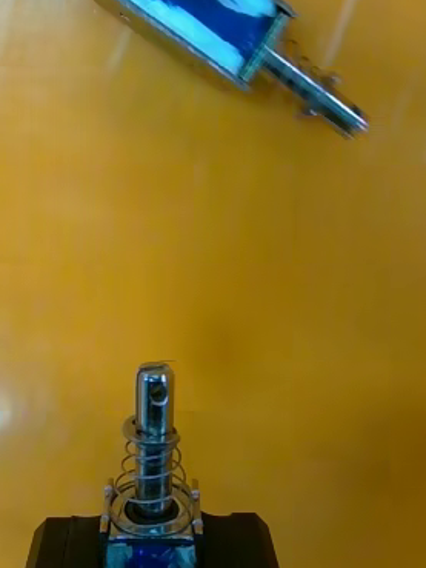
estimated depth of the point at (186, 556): 9.5 centimetres
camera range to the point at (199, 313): 12.8 centimetres
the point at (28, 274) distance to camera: 12.1 centimetres
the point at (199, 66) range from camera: 10.9 centimetres
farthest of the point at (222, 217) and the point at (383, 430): The point at (383, 430)
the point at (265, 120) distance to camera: 11.4 centimetres
